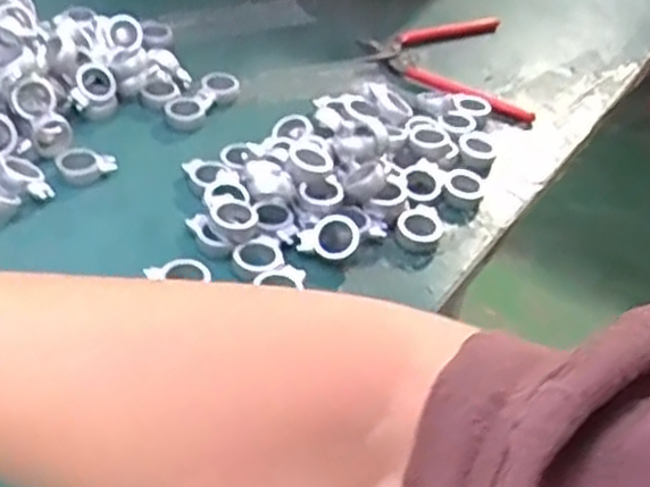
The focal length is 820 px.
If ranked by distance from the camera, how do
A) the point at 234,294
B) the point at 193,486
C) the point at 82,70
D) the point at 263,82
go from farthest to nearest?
the point at 263,82
the point at 82,70
the point at 234,294
the point at 193,486

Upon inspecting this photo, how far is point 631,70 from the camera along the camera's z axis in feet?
2.155

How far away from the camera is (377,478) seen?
22.5 cm

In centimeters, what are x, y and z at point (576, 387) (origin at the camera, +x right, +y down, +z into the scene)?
(5.8, 3.3, 18.9)

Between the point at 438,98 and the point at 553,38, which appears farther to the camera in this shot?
the point at 553,38

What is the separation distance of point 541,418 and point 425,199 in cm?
30.7

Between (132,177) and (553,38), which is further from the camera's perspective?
(553,38)

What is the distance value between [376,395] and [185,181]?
28.6 cm

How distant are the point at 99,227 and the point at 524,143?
0.958ft

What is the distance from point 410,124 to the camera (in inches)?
21.39

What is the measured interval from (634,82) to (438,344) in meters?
0.505

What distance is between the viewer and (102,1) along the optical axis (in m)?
0.699

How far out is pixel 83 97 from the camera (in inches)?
20.25

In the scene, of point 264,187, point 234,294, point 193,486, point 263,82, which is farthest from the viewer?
point 263,82

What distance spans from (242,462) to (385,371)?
4.7 cm

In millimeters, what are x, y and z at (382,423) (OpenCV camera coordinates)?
(16, 50, 224)

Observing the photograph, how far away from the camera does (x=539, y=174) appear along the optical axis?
54.0 cm

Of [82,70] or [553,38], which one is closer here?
[82,70]

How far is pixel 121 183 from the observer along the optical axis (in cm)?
48.1

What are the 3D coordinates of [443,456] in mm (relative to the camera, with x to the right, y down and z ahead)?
(31, 56, 211)

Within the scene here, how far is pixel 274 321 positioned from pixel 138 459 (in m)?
0.056

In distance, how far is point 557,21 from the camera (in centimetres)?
73.5

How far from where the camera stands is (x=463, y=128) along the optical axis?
1.786 ft
